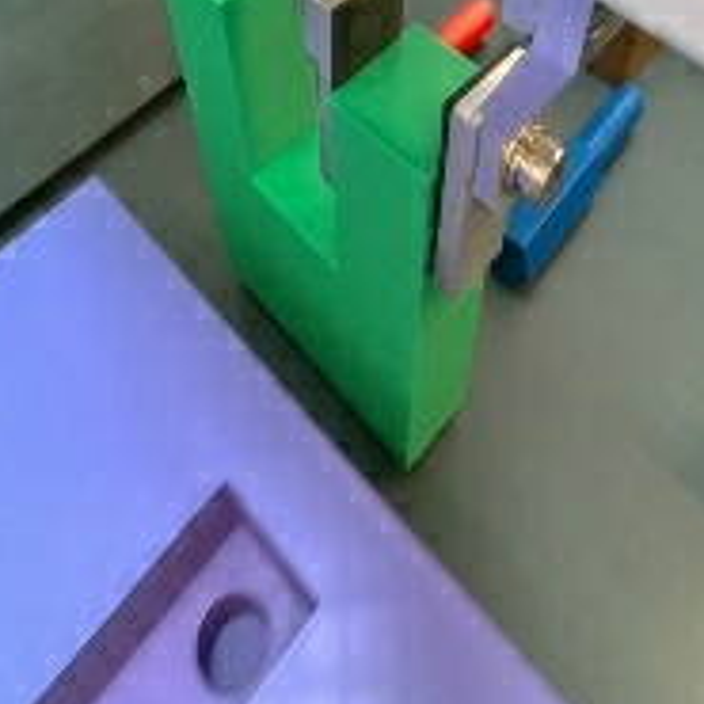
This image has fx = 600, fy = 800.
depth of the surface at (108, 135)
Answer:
roughly 29.3 cm
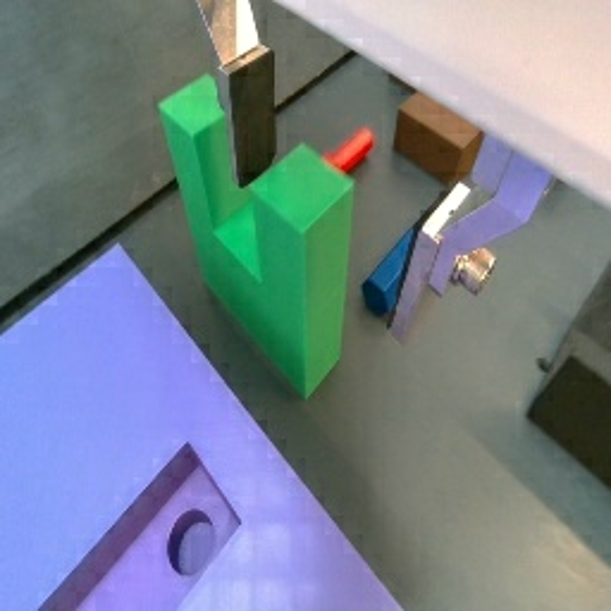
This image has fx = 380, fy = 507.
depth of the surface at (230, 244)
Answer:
roughly 20.0 cm
